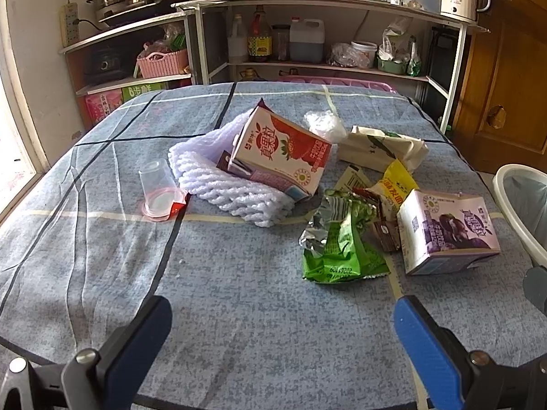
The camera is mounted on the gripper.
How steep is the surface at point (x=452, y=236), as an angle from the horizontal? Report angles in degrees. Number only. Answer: 13
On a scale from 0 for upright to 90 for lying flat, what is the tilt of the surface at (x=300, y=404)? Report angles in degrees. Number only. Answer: 90
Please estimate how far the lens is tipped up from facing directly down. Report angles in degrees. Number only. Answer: 49
